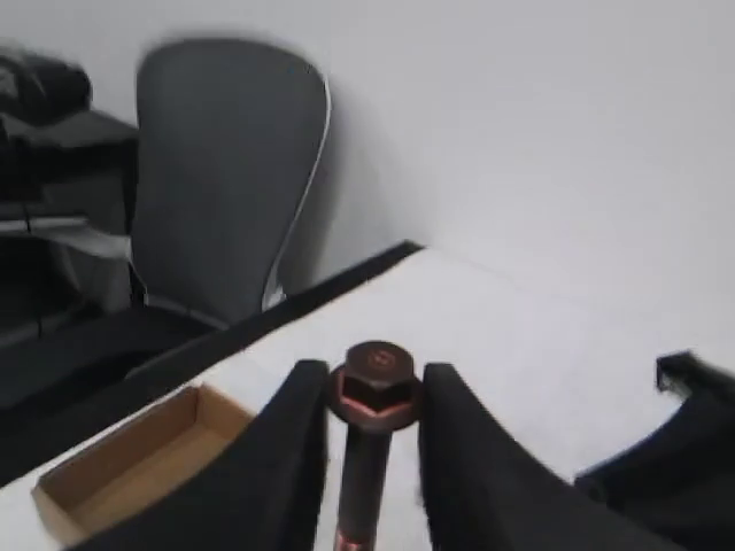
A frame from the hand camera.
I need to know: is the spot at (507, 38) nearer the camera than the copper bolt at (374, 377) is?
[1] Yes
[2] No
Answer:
2
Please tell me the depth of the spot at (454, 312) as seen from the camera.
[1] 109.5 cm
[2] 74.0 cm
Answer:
2
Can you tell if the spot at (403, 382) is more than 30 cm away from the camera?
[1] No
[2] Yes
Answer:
1
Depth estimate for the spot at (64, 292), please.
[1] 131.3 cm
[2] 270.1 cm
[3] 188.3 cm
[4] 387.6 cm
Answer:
3
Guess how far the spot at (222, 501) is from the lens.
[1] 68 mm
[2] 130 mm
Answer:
1
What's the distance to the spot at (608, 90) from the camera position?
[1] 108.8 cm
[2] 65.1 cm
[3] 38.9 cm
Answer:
2
